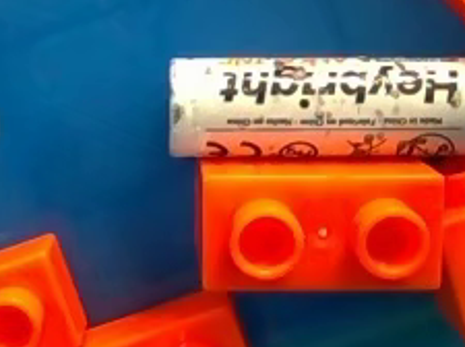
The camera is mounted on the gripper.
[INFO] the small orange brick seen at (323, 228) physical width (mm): 18
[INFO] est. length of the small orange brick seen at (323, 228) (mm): 34
